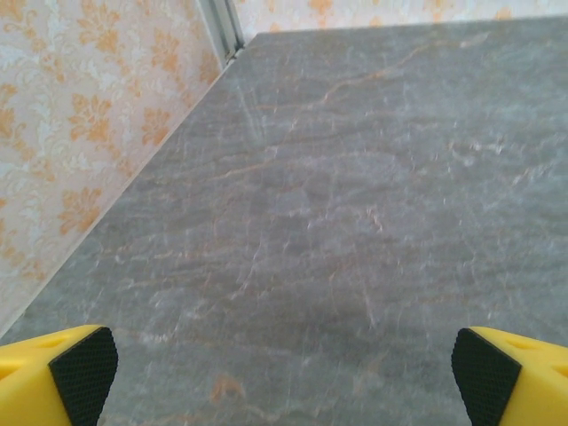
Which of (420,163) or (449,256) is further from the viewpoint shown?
(420,163)

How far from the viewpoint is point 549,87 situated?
0.949 ft

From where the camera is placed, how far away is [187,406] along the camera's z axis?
18.6cm

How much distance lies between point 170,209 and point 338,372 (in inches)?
7.29

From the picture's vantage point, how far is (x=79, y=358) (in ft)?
0.258

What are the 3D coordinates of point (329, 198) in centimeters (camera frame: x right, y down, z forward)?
(3.7, -1.2, 26.1)

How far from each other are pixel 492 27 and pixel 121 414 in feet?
1.573

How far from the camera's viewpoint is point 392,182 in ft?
0.848

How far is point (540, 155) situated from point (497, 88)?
0.300 ft

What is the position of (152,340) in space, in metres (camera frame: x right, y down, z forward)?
(-0.079, 0.079, 0.216)

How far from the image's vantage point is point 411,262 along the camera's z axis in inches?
8.38

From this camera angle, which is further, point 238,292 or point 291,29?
point 291,29

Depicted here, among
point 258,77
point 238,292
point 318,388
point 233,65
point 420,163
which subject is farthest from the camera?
point 233,65

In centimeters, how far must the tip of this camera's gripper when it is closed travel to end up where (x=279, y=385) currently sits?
10.5

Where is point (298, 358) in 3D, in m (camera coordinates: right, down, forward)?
(0.010, 0.079, 0.190)

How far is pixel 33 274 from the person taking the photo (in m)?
0.322

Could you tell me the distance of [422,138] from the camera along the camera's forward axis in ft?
0.927

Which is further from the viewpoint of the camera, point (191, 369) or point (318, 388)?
point (191, 369)

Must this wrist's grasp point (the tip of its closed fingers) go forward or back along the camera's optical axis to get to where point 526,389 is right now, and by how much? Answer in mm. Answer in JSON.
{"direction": "back", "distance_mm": 27}

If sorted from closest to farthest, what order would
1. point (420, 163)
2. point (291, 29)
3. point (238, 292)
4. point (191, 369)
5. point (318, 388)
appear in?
point (318, 388), point (191, 369), point (238, 292), point (420, 163), point (291, 29)

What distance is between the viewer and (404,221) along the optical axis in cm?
23.3

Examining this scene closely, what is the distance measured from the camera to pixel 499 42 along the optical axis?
1.152 ft

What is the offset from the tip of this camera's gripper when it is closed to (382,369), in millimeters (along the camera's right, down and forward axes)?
(51, 45, 84)

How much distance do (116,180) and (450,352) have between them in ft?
1.202

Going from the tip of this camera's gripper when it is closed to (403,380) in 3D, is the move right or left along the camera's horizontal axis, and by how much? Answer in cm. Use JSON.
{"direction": "right", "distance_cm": 6.0}

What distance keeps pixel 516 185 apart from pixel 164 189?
274mm

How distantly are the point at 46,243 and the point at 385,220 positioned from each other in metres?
0.309
